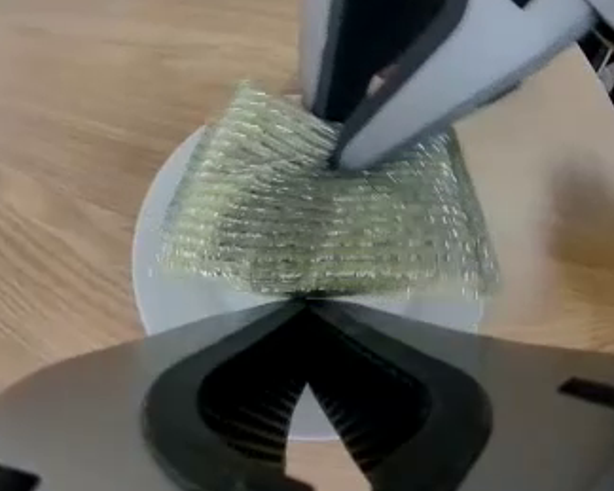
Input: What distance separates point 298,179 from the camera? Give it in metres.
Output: 0.127 m
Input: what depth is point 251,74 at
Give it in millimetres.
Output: 159 mm
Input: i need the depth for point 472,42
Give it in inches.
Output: 3.2 in
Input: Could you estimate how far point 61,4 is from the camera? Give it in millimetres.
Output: 161 mm
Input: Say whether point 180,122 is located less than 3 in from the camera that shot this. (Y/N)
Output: N
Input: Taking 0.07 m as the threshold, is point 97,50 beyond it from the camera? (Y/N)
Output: Y
